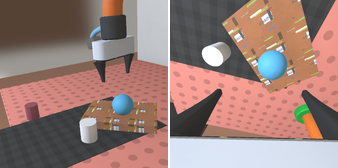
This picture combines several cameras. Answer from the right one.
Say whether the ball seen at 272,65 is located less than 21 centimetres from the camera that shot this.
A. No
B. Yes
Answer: B. Yes
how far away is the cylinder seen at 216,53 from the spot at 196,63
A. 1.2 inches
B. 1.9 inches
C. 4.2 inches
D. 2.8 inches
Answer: C. 4.2 inches
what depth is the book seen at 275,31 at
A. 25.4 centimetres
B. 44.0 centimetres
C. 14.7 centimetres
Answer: C. 14.7 centimetres
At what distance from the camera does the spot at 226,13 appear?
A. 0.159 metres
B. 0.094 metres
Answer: A. 0.159 metres
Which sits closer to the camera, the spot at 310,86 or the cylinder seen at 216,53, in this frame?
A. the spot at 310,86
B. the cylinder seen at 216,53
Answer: B. the cylinder seen at 216,53
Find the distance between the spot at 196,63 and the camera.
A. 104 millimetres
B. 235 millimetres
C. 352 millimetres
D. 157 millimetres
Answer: B. 235 millimetres
